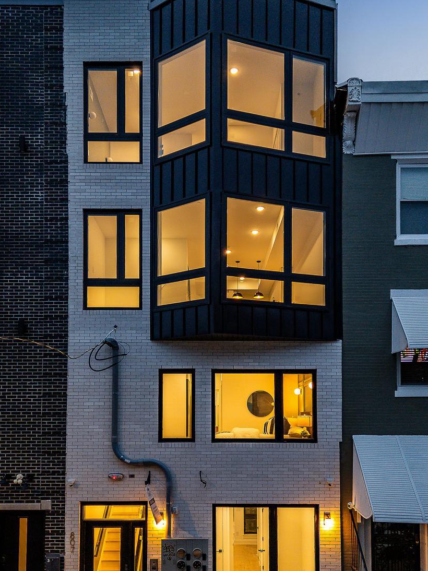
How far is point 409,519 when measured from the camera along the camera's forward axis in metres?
11.0

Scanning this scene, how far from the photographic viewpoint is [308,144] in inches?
495

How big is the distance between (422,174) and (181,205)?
17.3 ft

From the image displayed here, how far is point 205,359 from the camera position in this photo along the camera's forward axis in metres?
12.6

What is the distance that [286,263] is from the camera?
12161 millimetres

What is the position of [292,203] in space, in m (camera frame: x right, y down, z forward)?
(1.61, -1.68, 12.29)

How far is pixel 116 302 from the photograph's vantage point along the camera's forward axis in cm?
1277

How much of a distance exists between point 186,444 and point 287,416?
221 cm

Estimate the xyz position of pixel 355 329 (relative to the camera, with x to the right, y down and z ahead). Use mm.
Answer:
(2989, 927, 12709)

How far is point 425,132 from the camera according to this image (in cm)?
1261

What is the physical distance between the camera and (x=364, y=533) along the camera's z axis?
12.4 m

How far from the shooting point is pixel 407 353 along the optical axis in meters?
12.7

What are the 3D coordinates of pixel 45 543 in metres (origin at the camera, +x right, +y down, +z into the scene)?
(-3.43, 5.23, 12.25)

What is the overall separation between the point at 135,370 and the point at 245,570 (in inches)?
183

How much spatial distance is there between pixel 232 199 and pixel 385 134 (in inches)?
145

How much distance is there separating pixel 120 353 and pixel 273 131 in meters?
5.58

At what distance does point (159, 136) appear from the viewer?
12.6m

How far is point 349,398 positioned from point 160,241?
5145 mm
